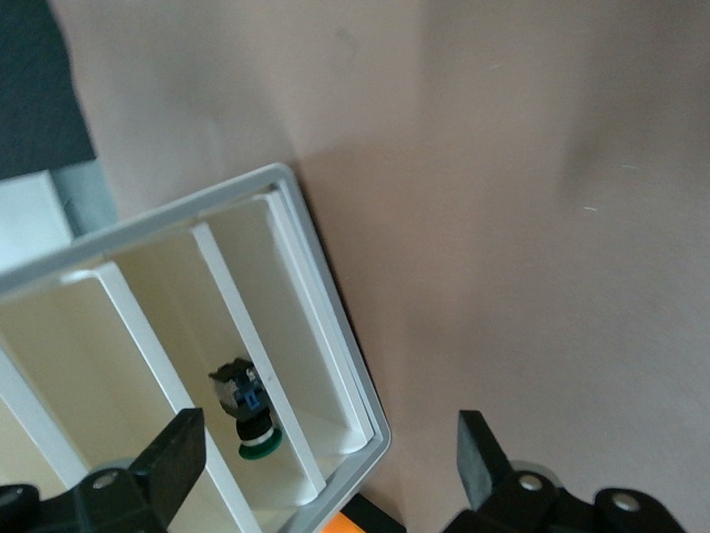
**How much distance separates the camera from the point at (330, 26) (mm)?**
about 270 mm

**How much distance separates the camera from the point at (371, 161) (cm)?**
about 29.4 cm

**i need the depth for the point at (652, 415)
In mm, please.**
about 232 mm

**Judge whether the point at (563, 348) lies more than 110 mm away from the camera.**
yes

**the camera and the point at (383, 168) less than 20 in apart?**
yes

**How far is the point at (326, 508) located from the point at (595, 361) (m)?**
about 0.248 m

